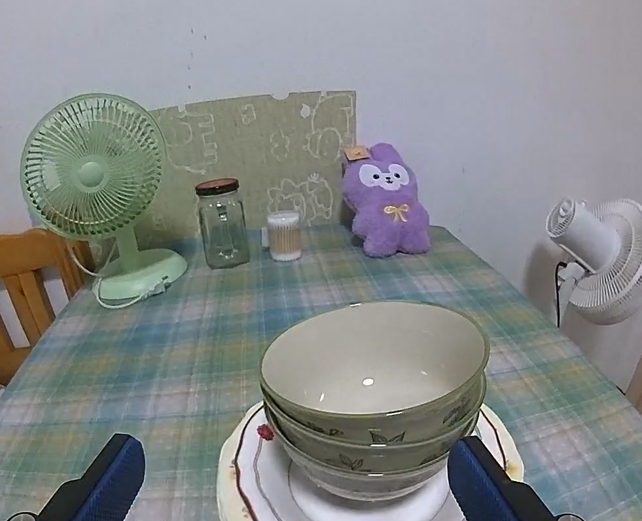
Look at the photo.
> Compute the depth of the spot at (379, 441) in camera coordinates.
~16.1 cm
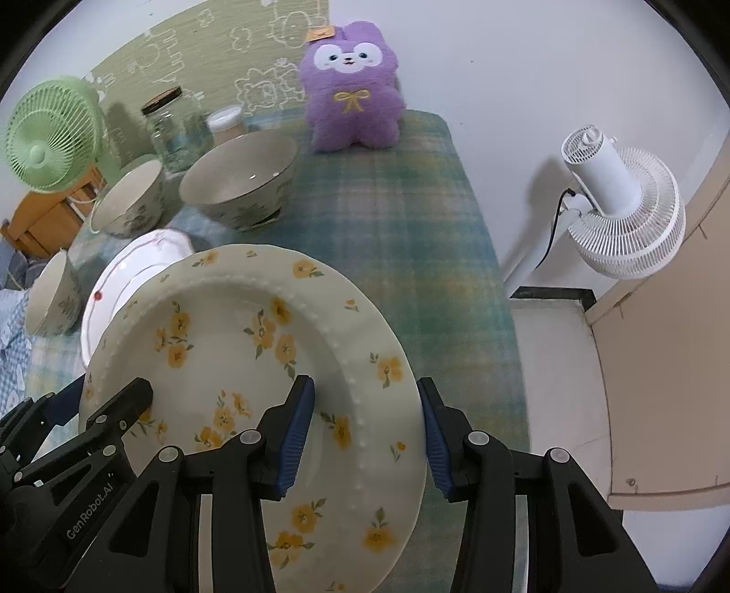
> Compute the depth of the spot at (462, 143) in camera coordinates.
~45.8 cm
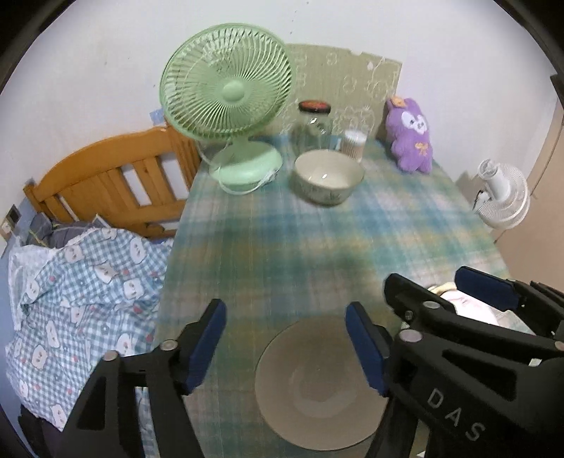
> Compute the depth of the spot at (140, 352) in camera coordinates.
~36.4 cm
